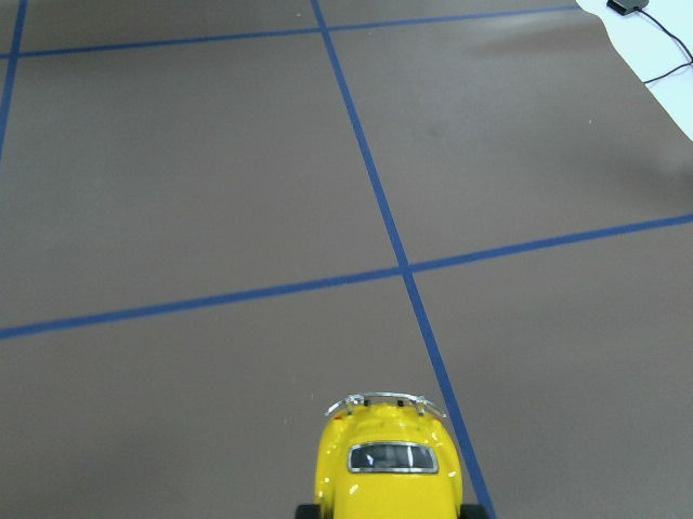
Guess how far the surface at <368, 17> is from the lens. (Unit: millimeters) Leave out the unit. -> 701
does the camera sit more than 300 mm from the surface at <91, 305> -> yes
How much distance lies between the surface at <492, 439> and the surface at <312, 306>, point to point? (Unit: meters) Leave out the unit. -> 0.191
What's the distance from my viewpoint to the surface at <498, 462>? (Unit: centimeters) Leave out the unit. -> 40.0
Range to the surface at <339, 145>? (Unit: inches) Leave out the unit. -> 22.5
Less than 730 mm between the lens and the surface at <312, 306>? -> yes
